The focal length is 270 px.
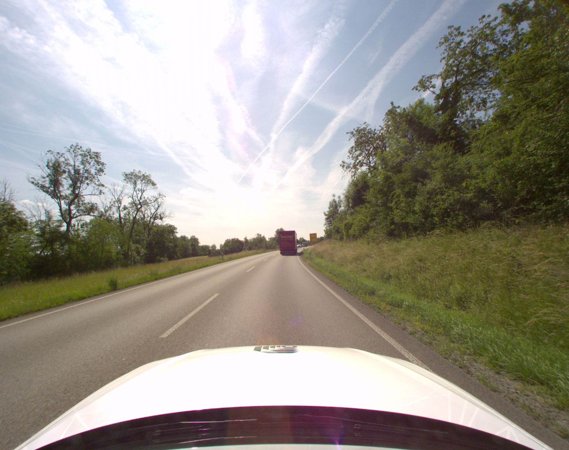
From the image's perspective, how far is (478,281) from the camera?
22.1ft

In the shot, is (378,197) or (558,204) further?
(378,197)

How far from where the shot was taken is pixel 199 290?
9365 mm

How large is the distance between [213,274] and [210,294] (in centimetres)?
682

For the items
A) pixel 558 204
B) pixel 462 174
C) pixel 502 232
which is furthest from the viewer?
pixel 462 174

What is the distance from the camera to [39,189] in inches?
1495

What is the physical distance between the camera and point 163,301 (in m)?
7.41

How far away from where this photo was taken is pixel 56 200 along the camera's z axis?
3879 cm

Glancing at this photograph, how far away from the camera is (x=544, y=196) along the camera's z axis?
317 inches

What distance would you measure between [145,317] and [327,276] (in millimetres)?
9428

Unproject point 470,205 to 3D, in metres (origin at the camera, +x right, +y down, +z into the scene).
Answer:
(7.09, -0.69, 10.63)

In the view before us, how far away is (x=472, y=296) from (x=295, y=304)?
427 cm

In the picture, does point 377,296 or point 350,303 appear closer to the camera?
point 350,303

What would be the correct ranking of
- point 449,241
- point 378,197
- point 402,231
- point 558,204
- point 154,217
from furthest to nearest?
1. point 154,217
2. point 378,197
3. point 402,231
4. point 449,241
5. point 558,204

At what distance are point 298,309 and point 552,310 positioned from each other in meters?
4.38

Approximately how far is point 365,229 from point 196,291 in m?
17.4

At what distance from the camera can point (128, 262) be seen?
48427mm

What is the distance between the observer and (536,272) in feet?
17.8

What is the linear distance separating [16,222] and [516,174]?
106ft

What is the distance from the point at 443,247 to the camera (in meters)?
9.81

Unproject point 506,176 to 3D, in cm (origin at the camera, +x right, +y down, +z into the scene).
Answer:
(723, -153, 921)

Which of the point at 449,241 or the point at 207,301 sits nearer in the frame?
the point at 207,301

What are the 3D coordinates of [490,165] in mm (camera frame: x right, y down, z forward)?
(6869, -1917, 9402)
